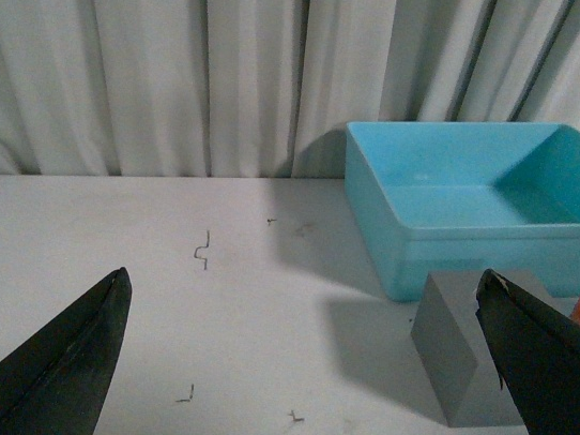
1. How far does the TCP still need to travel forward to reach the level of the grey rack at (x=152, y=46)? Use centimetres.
no grey rack in view
